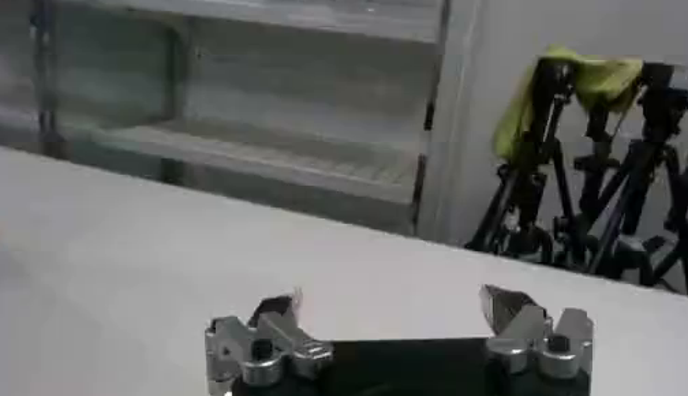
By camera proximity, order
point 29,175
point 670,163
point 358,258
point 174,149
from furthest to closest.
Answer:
1. point 174,149
2. point 670,163
3. point 29,175
4. point 358,258

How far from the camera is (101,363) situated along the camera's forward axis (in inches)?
12.71

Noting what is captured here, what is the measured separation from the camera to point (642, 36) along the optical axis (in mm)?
1272

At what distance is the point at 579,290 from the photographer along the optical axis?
1.601 ft

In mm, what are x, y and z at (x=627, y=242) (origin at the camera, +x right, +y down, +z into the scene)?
(710, 111, 1066)

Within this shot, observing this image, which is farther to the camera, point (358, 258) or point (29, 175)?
point (29, 175)

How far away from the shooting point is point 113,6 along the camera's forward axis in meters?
1.221

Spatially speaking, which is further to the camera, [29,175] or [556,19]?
[556,19]

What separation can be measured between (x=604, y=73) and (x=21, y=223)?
3.471 ft

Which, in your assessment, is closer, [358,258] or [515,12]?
[358,258]

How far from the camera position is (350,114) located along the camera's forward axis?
4.678ft

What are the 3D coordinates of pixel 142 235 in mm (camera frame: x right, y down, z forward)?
(-225, 43, 528)

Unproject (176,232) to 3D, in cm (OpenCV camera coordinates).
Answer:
(-19.3, 4.1, 54.5)

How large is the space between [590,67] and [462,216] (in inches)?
26.33

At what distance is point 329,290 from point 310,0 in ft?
3.891

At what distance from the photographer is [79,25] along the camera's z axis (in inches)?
49.42

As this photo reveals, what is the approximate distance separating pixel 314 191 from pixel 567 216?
766 mm

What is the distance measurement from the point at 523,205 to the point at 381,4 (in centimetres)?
75.0

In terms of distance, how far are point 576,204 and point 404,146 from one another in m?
0.552

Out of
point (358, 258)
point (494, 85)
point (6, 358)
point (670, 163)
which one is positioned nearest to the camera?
point (6, 358)

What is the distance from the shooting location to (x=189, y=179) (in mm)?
1630

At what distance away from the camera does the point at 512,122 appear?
106.8 cm

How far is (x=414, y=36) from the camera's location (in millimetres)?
979
